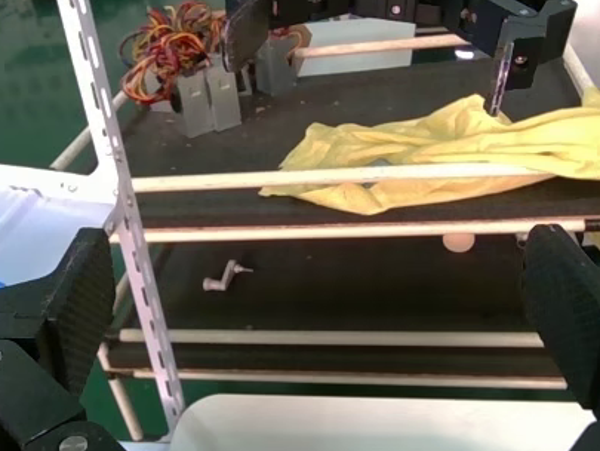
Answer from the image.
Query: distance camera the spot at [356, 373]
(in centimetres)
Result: 141.2 centimetres
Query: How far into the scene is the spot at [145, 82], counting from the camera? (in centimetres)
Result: 146.4 centimetres
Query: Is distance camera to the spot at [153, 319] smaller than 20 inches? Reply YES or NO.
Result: NO
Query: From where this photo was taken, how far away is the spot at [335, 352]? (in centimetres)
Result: 146.3 centimetres
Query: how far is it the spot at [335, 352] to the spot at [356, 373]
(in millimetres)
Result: 75 millimetres
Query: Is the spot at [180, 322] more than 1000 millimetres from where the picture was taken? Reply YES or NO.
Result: YES
